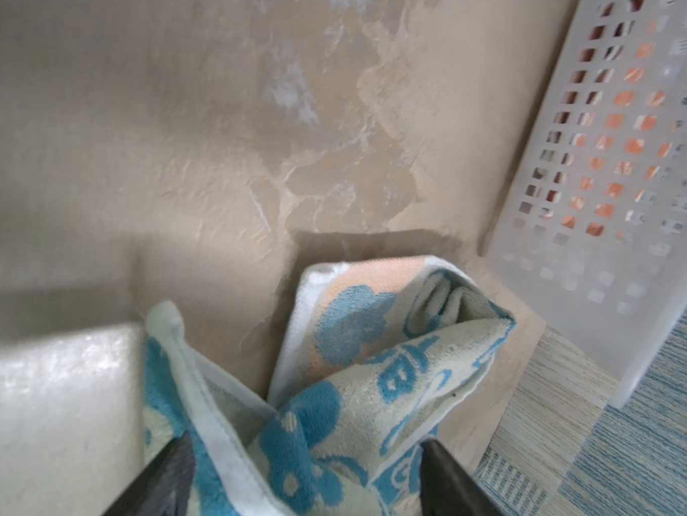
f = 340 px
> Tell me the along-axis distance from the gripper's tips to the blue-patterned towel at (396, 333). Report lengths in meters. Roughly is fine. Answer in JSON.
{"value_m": 0.10}
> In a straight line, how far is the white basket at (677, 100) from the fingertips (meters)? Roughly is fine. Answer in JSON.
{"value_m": 0.23}
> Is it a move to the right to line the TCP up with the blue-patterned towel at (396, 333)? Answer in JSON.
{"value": true}
